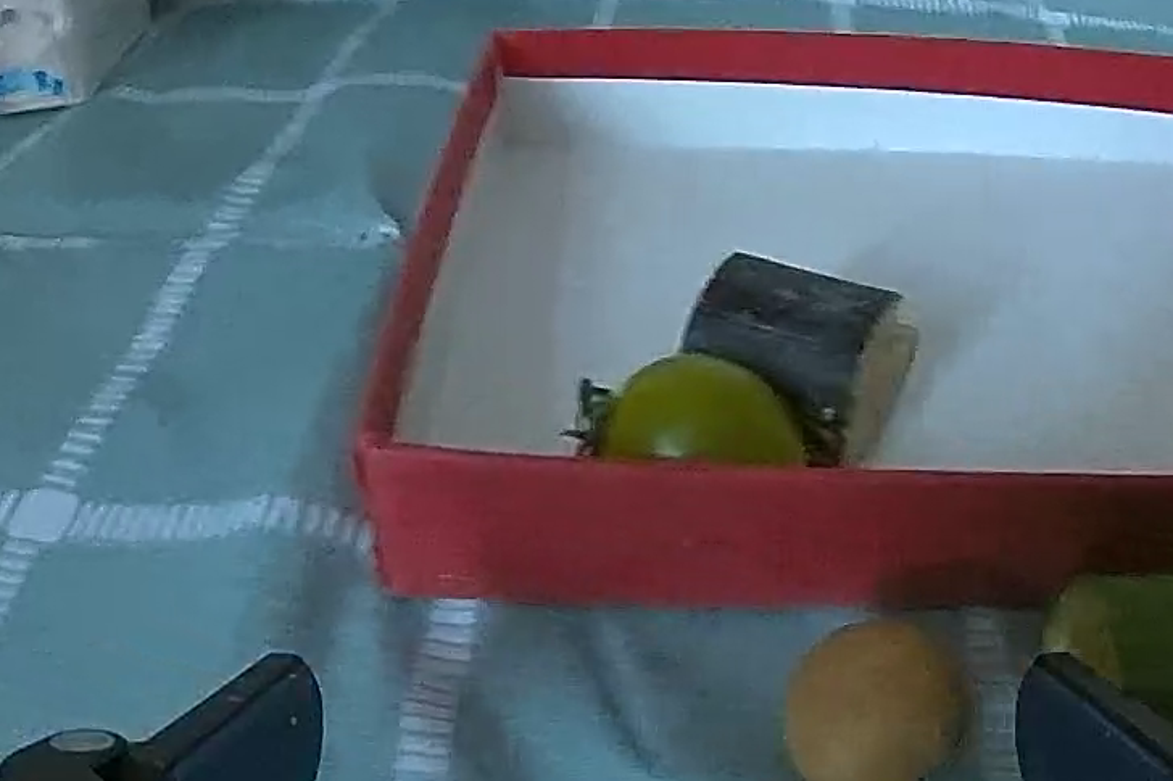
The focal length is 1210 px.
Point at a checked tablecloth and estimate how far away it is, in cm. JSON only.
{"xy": [41, 309], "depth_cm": 27.6}
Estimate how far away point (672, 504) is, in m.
0.189
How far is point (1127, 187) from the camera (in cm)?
33.7
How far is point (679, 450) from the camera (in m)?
0.193
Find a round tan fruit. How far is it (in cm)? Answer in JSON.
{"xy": [872, 710], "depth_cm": 16.3}
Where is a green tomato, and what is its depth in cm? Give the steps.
Location: (703, 411)
Edge pixels: (612, 405), (793, 415)
Apparent size = sqrt((793 - 612)^2 + (415 - 405)^2) = 181 px
True size: about 3.1 cm
Depth = focal length * true size / apparent size = 1210 * 3.1 / 181 = 20.7 cm
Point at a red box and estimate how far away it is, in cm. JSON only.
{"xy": [1070, 540], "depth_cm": 19.4}
